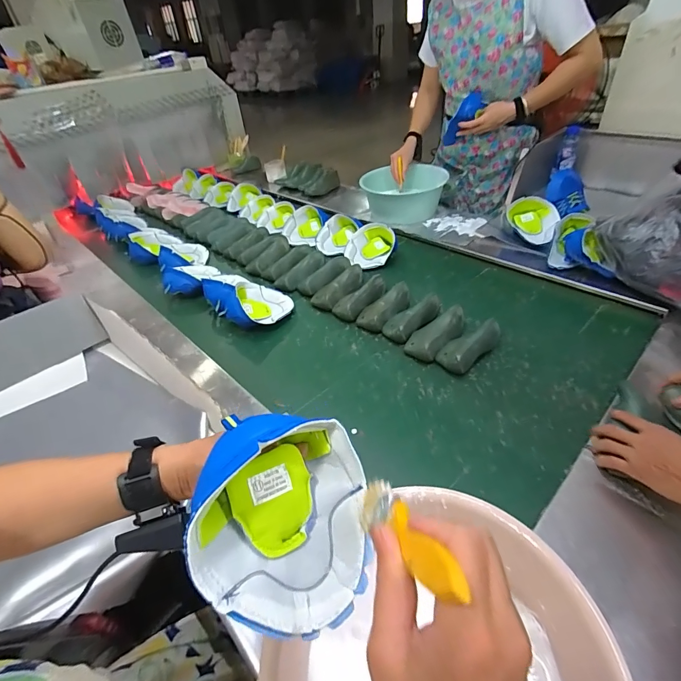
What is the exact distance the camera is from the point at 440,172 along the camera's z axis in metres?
1.474

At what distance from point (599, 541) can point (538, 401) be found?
0.908 feet

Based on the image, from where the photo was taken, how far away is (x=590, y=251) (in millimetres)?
1044

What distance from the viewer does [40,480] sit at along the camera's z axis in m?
0.331

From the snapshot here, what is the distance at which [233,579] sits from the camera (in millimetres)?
294

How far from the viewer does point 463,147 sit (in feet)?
4.480

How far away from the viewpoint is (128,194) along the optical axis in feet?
6.315

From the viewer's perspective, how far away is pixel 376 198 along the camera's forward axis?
1.421 metres

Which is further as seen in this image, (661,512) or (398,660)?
(661,512)

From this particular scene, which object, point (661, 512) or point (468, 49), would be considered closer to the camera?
point (661, 512)

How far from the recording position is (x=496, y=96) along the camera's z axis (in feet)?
4.025

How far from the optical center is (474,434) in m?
0.676

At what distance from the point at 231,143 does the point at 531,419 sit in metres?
2.148

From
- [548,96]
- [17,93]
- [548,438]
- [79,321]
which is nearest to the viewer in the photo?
[548,438]

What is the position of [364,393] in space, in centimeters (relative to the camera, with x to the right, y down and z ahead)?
(4.9, 10.8, 77.1)

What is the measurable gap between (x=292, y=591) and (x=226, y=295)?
0.807 meters

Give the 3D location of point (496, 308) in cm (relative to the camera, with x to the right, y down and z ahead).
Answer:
(41.1, -8.5, 99.6)

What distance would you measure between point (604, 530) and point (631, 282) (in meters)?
0.644

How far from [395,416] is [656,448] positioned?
387 millimetres

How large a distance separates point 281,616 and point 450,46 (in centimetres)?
153.2

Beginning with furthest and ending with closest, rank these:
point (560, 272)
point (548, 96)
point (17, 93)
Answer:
point (17, 93)
point (548, 96)
point (560, 272)

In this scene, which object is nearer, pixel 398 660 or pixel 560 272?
pixel 398 660

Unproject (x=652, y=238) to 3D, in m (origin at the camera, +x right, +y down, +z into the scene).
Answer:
(0.703, -0.229, 0.848)
